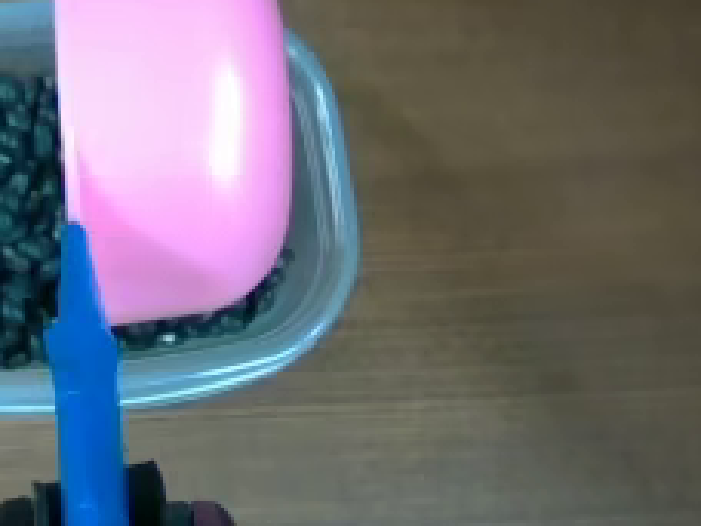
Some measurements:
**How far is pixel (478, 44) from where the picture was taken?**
It's about 417 mm away.

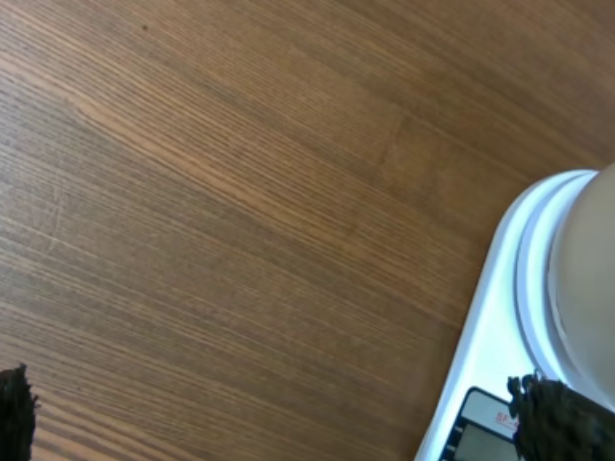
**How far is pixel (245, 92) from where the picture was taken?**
It's about 283 mm away.

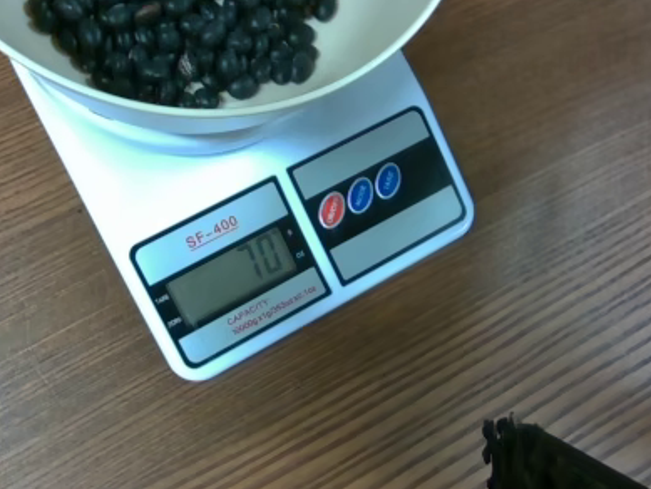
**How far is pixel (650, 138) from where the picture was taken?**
It's about 310 mm away.

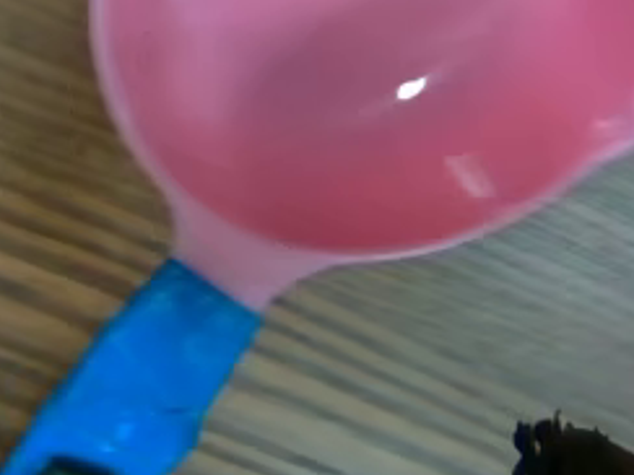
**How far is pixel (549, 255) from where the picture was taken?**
It's about 171 mm away.

